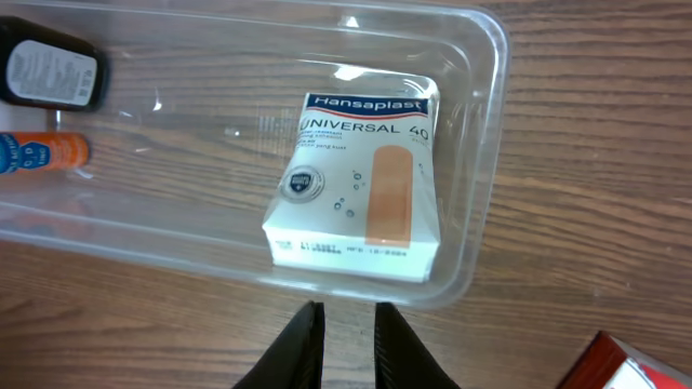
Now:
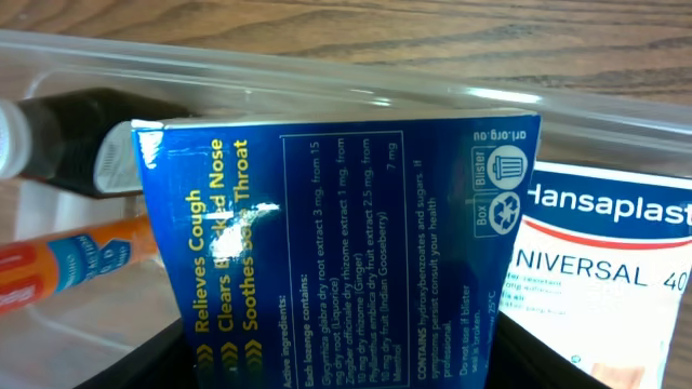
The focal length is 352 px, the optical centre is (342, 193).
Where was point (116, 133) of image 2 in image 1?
[22, 48]
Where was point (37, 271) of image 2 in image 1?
out of view
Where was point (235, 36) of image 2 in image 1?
out of view
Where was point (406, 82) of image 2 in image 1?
[258, 21]
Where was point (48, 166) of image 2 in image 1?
out of view
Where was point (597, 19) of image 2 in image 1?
out of view
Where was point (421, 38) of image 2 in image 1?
out of view
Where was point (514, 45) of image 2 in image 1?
out of view
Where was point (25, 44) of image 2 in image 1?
out of view
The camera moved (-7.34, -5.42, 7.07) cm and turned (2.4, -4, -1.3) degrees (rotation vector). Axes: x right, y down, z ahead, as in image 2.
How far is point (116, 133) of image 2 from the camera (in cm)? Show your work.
Match in image 1: (22, 48)
Lens distortion: small
With the camera's turn undone = (22, 48) rotated by (-2.4, 4, 1.3) degrees = (72, 66)
Parallax in y = 66 - 133 = -67 px
Pixels from centre = 66 - 193 = -127 px
Depth = (focal length × move down - pixels from centre × move ahead) / parallax = (352 × (-5.42) - (-127) × 7.07) / (-67) = (-1907.84 - (-897.89)) / (-67) = -1009.95 / (-67) = 15.1 cm
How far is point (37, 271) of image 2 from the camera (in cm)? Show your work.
Match in image 1: out of view, so can't triangulate
Estimated depth ≈ 14.9 cm
